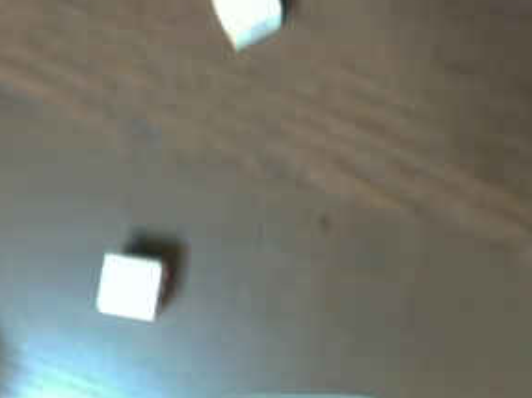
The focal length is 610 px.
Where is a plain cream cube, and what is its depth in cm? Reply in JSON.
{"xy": [134, 272], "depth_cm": 32.3}
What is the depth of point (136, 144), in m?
0.35
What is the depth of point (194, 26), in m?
0.35
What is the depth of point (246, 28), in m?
0.33
